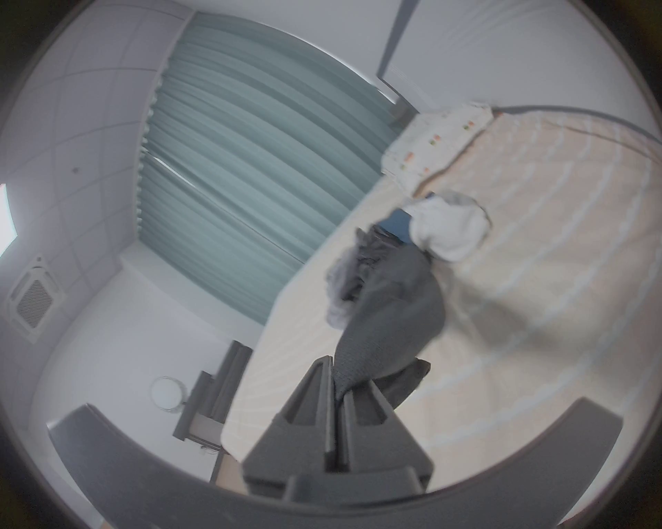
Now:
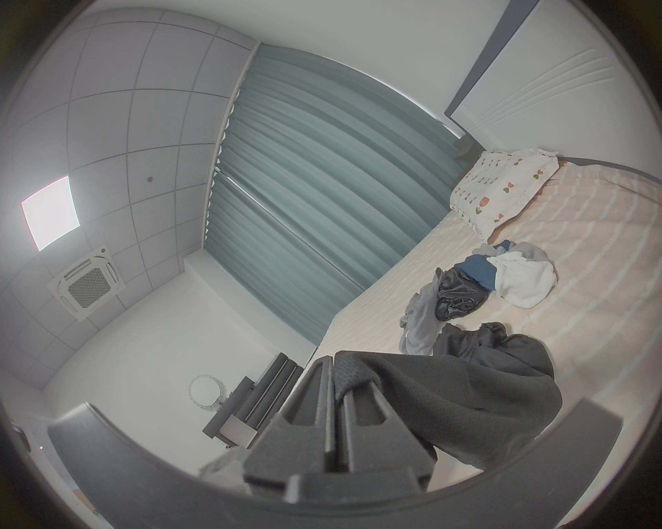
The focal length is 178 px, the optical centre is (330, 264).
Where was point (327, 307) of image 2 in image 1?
[272, 286]
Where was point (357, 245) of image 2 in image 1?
[293, 218]
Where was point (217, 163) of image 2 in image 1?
[144, 143]
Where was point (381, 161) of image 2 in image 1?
[313, 128]
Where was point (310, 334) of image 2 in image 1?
[258, 316]
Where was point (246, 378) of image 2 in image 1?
[203, 372]
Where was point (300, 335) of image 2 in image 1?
[251, 319]
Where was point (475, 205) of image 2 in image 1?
[400, 161]
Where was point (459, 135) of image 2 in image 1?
[394, 100]
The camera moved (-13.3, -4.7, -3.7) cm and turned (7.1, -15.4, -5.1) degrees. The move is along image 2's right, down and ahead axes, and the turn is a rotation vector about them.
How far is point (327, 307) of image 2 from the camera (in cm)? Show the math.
In image 1: (272, 286)
Lens distortion: small
With the camera's turn undone = (272, 286) rotated by (-7.1, 15.4, 5.1) degrees = (318, 304)
Parallax in x = 318 - 327 = -9 px, too small to triangulate
Depth by eye ≈ 239.5 cm
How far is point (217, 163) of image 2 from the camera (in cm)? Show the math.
In image 1: (144, 143)
Lens distortion: too large to triangulate
Depth by eye ≈ 197.4 cm
